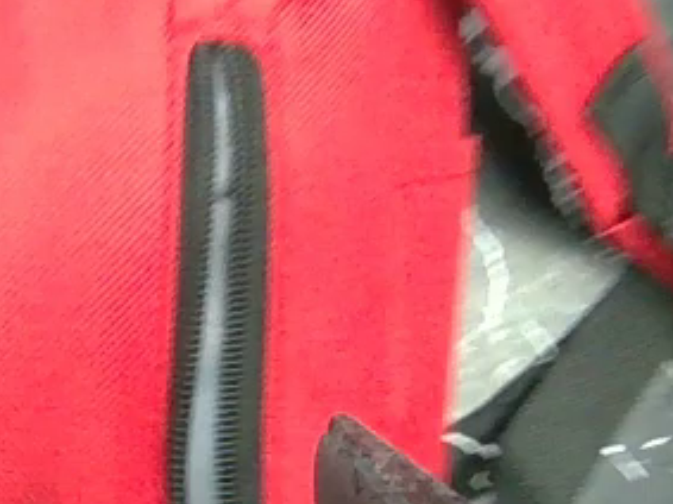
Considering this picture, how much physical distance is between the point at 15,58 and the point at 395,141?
3.14 inches

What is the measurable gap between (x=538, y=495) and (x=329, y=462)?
0.17 meters

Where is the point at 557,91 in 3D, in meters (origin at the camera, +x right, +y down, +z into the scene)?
(0.047, -0.035, 0.239)

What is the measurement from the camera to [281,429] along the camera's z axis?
0.20m

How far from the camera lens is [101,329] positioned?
0.606 feet

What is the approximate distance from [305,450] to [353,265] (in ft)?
0.12

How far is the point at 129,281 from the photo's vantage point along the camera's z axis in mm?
186

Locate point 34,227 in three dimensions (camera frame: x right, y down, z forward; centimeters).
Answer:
(-5.5, -0.5, 18.1)

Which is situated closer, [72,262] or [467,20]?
[72,262]

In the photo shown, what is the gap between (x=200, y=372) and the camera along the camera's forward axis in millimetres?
188

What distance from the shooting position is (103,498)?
0.19 m

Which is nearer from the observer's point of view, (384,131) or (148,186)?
(148,186)

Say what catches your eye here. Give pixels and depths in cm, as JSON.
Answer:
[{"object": "pocket zipper", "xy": [219, 326], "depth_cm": 18.9}]

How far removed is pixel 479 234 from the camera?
0.941 feet

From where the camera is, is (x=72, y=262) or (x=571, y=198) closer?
(x=72, y=262)

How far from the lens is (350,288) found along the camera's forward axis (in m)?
0.21

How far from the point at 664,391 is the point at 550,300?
0.04 metres

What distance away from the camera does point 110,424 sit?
18.6cm
